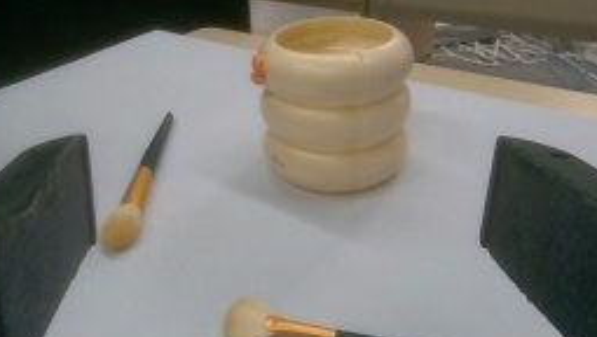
1. Depth to the spot at pixel (x=424, y=253), please. Answer in meters. Reply in plain English.
Estimated at 0.304 metres.
2. Depth to the spot at pixel (x=155, y=76), please. Answer in meters. Reply in plain English.
Estimated at 0.543 metres.
3. Depth to the spot at pixel (x=211, y=207), please. Answer in meters. Reply in plain English.
Estimated at 0.344 metres.
4. Depth to the spot at pixel (x=15, y=57), please. Answer in meters. Reply in plain English.
Estimated at 0.637 metres.
